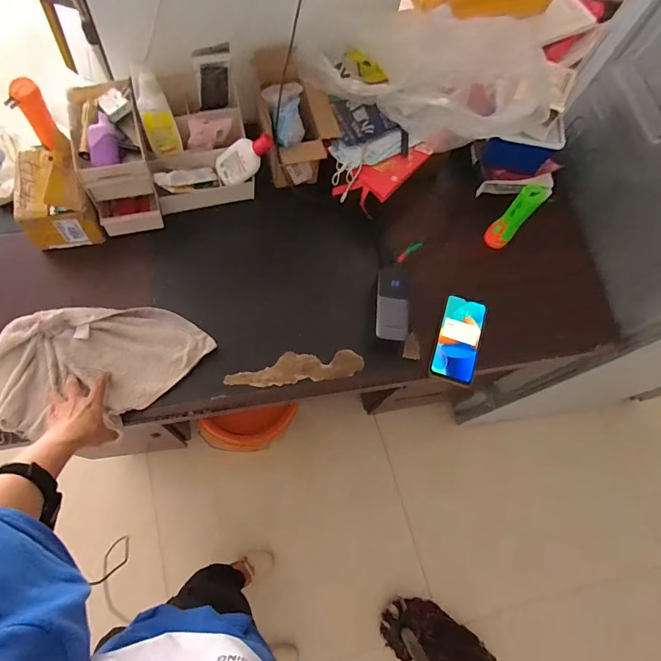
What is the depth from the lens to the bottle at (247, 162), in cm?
71.0
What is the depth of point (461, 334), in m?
0.705
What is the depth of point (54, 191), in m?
0.632
